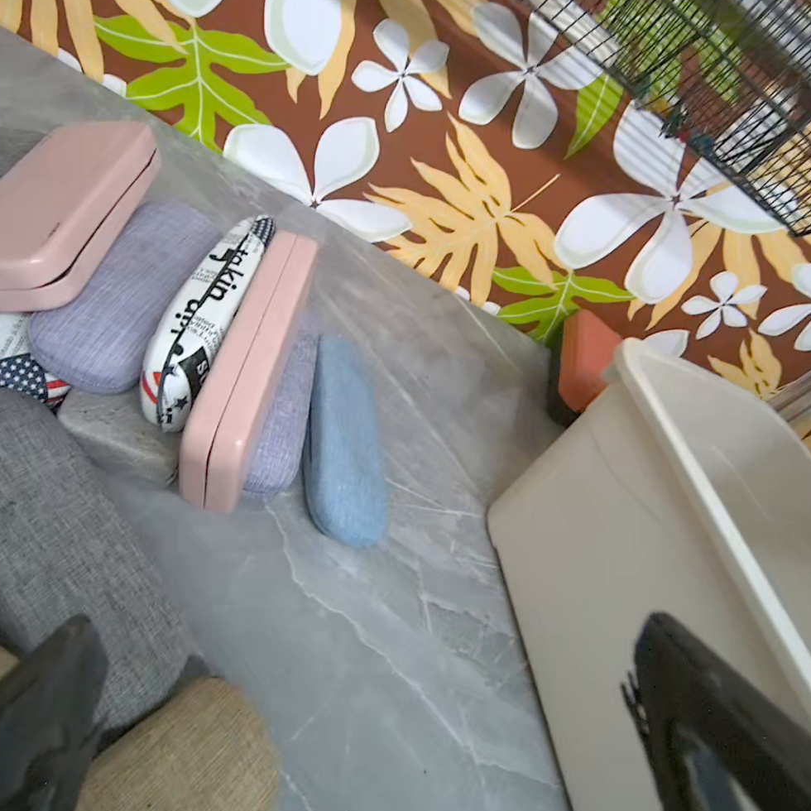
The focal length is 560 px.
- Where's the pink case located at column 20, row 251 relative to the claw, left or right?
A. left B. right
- A
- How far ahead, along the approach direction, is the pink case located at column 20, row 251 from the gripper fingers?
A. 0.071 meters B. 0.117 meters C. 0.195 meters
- C
